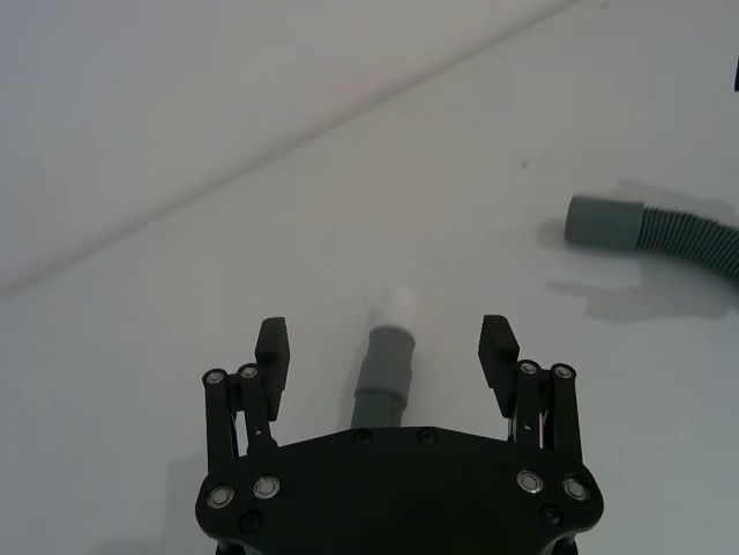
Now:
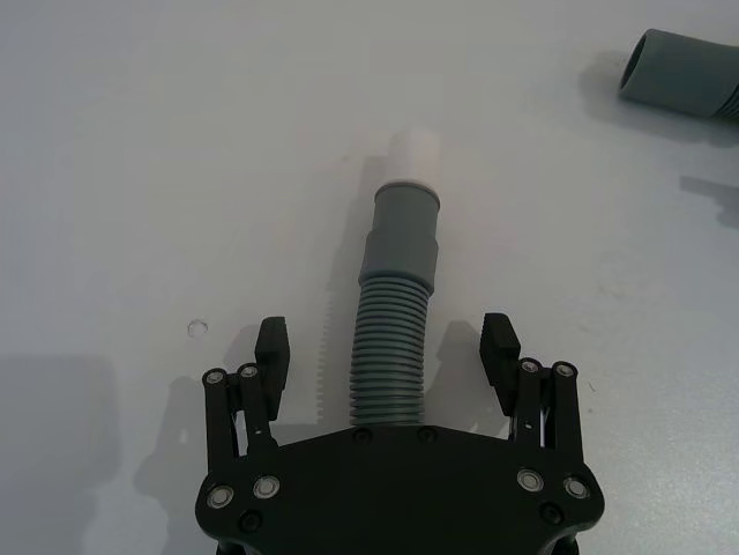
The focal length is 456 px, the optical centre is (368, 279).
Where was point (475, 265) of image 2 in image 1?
[446, 404]
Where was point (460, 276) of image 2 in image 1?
[434, 413]
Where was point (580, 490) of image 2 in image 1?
on the gripper
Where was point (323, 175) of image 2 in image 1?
[344, 346]
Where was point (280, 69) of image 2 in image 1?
[319, 278]
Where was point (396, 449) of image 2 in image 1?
on the gripper
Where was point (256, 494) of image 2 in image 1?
on the gripper
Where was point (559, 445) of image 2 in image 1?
on the gripper
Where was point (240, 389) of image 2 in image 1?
on the gripper
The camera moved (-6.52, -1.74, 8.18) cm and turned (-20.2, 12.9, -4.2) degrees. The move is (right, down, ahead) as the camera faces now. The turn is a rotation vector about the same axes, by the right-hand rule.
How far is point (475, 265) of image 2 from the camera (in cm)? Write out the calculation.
Match in image 1: (446, 404)
Lens distortion: small
With the camera's turn undone = (446, 404) rotated by (20.2, -12.9, 4.2) degrees = (338, 241)
Shift in x = 338 - 475 = -137 px
Pixels from centre = 338 - 368 = -30 px
Depth = (focal length * move right - pixels from centre * move ahead) / shift = (456 * (-6.52) - (-30) * 8.18) / (-137) = (-2973.12 - (-245.4)) / (-137) = -2727.72 / (-137) = 19.9 cm
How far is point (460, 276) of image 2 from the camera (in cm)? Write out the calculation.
Match in image 1: (434, 413)
Lens distortion: small
With the camera's turn undone = (434, 413) rotated by (20.2, -12.9, 4.2) degrees = (326, 248)
Shift in x = 326 - 460 = -134 px
Pixels from centre = 326 - 368 = -42 px
Depth = (focal length * move right - pixels from centre * move ahead) / shift = (456 * (-6.52) - (-42) * 8.18) / (-134) = (-2973.12 - (-343.56)) / (-134) = -2629.56 / (-134) = 19.6 cm
